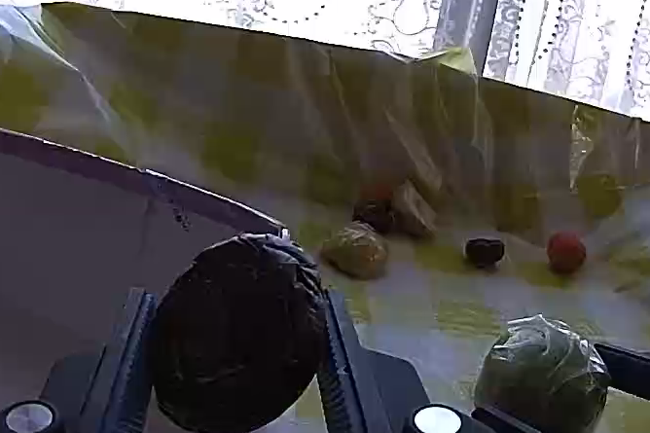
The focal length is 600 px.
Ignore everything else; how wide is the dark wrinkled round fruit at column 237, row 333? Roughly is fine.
3cm.
